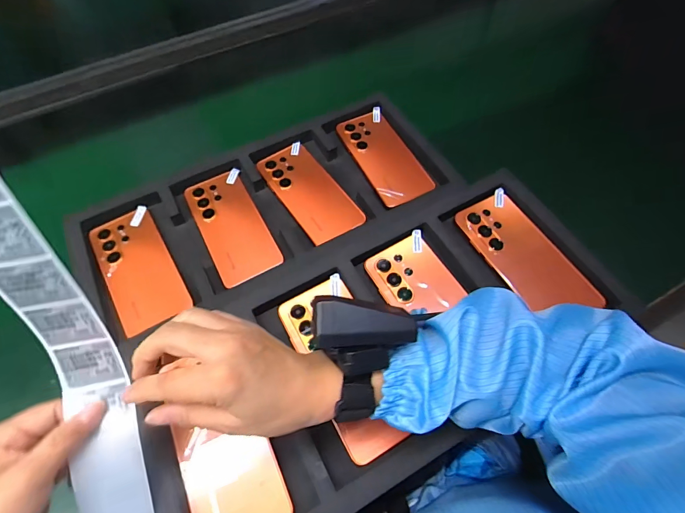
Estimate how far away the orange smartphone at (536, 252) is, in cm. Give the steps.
Edges: (495, 190), (604, 306)
Physical size across the view ≈ 18.4 cm
Apparent size = √((604 - 495)² + (306 - 190)²) = 159 px
Focal length ≈ 360 px
Depth = focal length × physical size / apparent size = 360 × 18.4 / 159 = 41.7 cm
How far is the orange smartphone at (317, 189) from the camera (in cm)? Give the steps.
Edges: (278, 152), (343, 234)
Physical size across the view ≈ 14.4 cm
Apparent size = √((343 - 278)² + (234 - 152)²) = 105 px
Depth = focal length × physical size / apparent size = 360 × 14.4 / 105 = 49.4 cm
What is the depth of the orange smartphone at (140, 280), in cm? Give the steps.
Edges: (112, 219), (162, 322)
Physical size across the view ≈ 14.0 cm
Apparent size = √((162 - 112)² + (322 - 219)²) = 114 px
Depth = focal length × physical size / apparent size = 360 × 14.0 / 114 = 44.2 cm
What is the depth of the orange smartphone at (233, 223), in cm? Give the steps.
Edges: (209, 178), (255, 276)
Physical size across the view ≈ 14.2 cm
Apparent size = √((255 - 209)² + (276 - 178)²) = 108 px
Depth = focal length × physical size / apparent size = 360 × 14.2 / 108 = 47.3 cm
